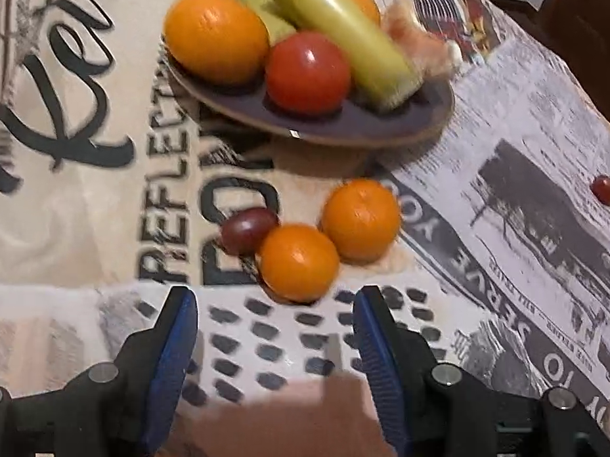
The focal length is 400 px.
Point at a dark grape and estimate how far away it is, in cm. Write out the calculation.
Pixel: (249, 228)
Edge pixels: (226, 254), (263, 207)
Size in the image = sqrt((263 - 226)^2 + (254 - 207)^2) = 60 px
Actual size ≈ 2.7 cm
Distance from the camera = focal length * actual size / size in the image = 400 * 2.7 / 60 = 18.0 cm
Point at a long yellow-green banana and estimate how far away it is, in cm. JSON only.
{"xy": [346, 33], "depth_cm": 22.4}
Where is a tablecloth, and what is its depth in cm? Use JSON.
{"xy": [14, 165], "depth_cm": 18.2}
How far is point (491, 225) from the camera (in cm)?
21.2
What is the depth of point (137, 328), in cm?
15.1
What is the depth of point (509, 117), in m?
0.28
